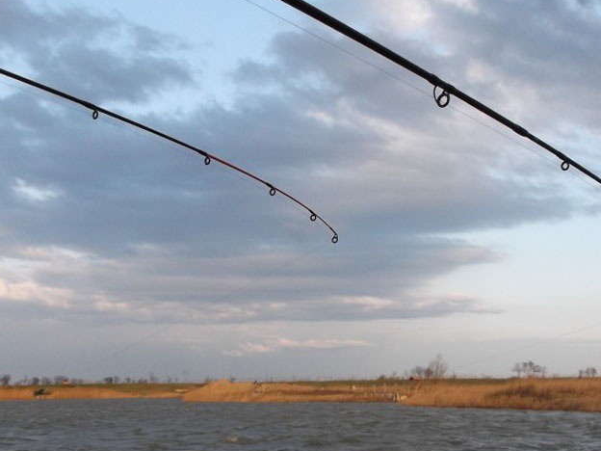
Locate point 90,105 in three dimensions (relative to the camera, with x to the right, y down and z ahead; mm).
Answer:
(-1745, -1000, 6292)

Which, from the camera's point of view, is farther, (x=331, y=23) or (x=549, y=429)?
(x=549, y=429)

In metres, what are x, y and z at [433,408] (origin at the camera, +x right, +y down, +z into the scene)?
(8.34, 11.41, 44.64)

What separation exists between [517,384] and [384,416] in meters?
9.85

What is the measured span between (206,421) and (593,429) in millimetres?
18377

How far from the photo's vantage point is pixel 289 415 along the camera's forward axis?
38.7 metres

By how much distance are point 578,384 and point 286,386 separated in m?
45.3

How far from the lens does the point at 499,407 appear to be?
40501 mm

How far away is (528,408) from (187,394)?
1758 inches

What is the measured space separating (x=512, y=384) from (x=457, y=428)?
1643 centimetres

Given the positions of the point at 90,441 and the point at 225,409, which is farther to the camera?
the point at 225,409

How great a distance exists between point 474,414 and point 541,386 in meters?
6.56

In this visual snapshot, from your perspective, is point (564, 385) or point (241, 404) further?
point (241, 404)

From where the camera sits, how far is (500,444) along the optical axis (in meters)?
19.4

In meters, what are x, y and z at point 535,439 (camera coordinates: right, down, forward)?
(6.85, 6.25, 20.52)

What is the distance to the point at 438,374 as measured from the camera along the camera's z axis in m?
50.5

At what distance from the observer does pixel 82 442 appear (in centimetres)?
2312

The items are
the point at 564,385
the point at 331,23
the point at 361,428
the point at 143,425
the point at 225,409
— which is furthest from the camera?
the point at 225,409

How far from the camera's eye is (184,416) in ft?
129

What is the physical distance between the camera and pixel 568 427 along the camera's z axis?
24.7m

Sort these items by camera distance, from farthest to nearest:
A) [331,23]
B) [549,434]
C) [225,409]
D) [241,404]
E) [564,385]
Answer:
[241,404] > [225,409] > [564,385] > [549,434] > [331,23]

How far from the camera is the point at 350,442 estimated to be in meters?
20.8

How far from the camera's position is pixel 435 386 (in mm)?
47169
